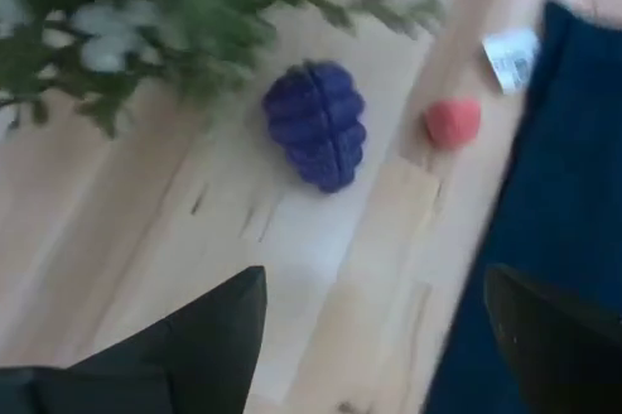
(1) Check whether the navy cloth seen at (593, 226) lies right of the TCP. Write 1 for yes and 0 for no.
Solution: 1
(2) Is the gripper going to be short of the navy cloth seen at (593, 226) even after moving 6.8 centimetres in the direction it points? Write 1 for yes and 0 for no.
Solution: 1
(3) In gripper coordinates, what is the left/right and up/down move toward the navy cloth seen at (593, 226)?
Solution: right: 15.5 centimetres, down: 4.7 centimetres
